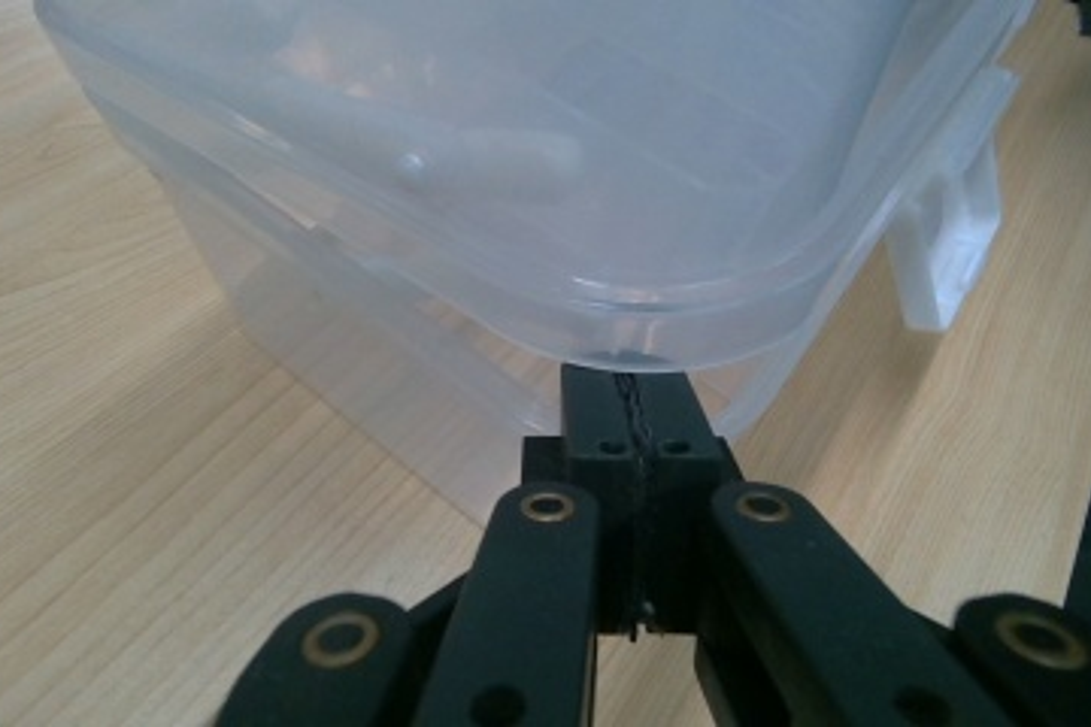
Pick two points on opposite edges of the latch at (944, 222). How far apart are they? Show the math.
Real size ~ 7.8 cm
Opposite edges: (903, 313), (1014, 74)
Apparent size = sqrt((1014 - 903)**2 + (313 - 74)**2) = 264 px
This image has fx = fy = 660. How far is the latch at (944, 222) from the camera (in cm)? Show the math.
Depth = focal length * real size / apparent size = 660 * 7.8 / 264 = 19.5 cm
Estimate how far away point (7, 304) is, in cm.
23.5
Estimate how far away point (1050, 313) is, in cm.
27.9
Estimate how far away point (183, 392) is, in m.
0.22
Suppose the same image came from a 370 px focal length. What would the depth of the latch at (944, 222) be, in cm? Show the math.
Depth = focal length * real size / apparent size = 370 * 7.8 / 264 = 10.9 cm
